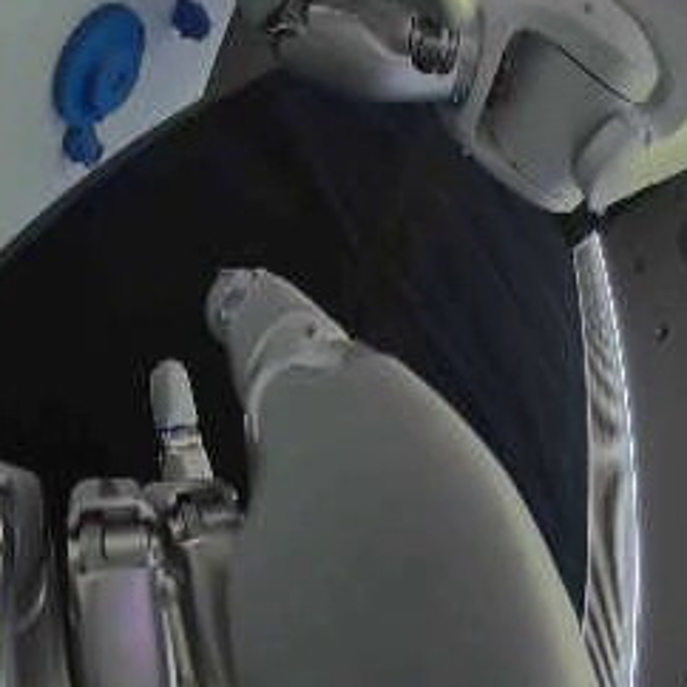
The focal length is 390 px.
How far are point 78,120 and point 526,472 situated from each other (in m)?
1.319

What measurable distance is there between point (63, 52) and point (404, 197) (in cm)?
116.3

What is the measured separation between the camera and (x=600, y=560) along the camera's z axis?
1.313 meters

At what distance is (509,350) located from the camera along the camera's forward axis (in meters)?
1.335

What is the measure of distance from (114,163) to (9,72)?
0.144 metres

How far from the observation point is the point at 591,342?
193.6 cm

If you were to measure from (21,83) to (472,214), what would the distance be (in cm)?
157.4

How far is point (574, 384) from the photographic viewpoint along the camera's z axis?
1685 mm

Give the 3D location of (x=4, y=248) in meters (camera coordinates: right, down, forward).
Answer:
(-0.211, -0.061, 0.186)

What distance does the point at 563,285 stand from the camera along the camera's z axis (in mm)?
2019

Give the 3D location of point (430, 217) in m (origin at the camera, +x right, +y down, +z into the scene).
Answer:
(0.293, -0.343, 1.293)

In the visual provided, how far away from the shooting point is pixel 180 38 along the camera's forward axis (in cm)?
24.2

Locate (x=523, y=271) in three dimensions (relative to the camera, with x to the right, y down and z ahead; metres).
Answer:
(0.807, -0.280, 1.670)

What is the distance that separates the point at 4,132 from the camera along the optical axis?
0.461 feet

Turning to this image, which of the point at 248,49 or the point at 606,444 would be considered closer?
the point at 248,49

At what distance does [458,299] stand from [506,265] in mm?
487

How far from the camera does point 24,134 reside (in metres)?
0.156

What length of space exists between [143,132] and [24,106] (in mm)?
137

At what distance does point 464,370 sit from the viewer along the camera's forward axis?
1115 millimetres
